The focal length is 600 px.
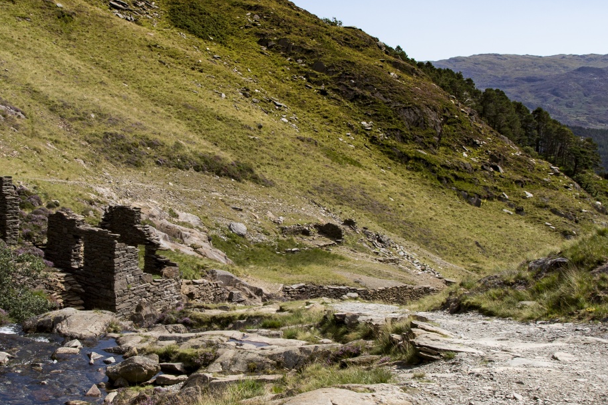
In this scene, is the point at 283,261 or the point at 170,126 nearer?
the point at 283,261

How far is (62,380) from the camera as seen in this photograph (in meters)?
16.0

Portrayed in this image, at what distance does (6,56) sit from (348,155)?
43.0 metres

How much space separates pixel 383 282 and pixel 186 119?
35882mm

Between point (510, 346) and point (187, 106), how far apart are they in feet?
199

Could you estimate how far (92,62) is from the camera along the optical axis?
7019 centimetres

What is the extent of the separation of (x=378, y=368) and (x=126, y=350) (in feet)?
31.9

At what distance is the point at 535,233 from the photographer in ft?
251

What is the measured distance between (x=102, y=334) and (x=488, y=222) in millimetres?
61862

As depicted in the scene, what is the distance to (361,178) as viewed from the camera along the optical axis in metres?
72.9

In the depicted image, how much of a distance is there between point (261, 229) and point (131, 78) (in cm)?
3521

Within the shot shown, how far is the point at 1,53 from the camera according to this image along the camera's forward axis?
57.5 m

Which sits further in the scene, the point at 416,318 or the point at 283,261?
the point at 283,261

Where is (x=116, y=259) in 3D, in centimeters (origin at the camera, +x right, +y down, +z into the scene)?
(-795, 237, 2471)

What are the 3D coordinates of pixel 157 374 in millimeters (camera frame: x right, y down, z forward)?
(-3963, 4580, 15823)

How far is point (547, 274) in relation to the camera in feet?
64.7

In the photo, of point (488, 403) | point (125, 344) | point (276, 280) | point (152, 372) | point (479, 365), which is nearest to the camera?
point (488, 403)

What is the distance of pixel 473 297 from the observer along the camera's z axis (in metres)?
20.7

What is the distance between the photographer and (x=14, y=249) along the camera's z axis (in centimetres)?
2593

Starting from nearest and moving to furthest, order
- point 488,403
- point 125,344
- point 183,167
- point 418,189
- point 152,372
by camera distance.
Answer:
point 488,403 < point 152,372 < point 125,344 < point 183,167 < point 418,189

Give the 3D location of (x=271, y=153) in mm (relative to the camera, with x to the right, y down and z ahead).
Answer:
(-3867, -5617, 67790)

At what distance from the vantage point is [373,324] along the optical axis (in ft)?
55.1
